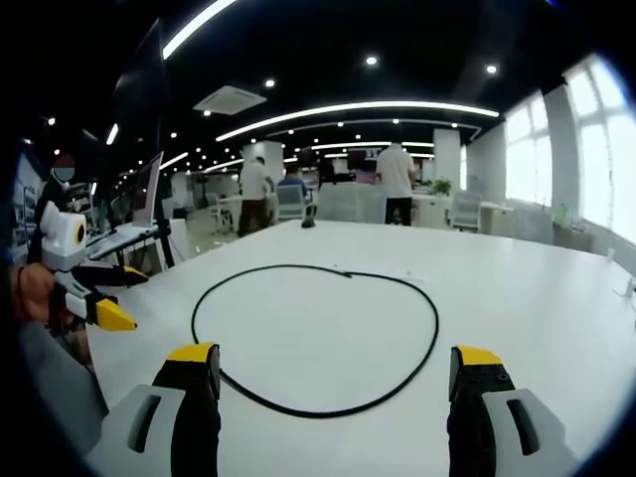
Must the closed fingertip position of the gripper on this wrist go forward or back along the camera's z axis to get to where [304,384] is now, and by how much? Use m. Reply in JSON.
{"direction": "forward", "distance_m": 0.100}

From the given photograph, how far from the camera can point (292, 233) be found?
0.981 meters

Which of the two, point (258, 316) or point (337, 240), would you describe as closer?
point (258, 316)

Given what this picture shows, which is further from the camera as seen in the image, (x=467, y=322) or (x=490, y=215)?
(x=490, y=215)

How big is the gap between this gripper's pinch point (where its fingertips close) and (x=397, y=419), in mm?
150

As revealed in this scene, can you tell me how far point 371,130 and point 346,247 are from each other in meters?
5.970

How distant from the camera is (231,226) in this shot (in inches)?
172.62

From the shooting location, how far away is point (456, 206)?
271.1cm

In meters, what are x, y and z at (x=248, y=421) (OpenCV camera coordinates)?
(-0.088, 0.192, 0.162)

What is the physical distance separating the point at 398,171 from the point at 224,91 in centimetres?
269.5

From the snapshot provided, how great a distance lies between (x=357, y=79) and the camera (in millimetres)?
2631

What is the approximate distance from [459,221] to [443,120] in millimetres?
3473

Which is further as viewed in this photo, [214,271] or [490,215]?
[490,215]

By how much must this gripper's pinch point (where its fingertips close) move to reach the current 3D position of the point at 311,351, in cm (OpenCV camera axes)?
(-2.9, 8.9, 15.9)

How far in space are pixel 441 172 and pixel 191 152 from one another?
7.294 meters

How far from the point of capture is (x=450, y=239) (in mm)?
815

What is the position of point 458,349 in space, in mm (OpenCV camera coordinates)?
(75, 58, 94)

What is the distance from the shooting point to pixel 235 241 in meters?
0.856

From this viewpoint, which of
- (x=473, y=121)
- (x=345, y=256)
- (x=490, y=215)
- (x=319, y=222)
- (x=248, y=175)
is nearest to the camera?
(x=345, y=256)

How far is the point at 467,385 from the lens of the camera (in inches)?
2.52

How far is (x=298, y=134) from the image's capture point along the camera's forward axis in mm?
5557

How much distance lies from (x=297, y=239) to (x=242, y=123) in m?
4.611

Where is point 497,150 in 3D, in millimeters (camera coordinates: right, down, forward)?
(4162, -2418, 3509)

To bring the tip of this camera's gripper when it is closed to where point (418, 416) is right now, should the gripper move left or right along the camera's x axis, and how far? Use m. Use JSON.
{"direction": "right", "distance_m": 0.096}

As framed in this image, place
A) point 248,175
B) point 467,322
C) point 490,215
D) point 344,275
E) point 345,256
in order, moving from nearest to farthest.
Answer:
point 467,322 → point 344,275 → point 345,256 → point 490,215 → point 248,175

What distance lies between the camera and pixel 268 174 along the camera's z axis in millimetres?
3648

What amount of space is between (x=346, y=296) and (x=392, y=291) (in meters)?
0.103
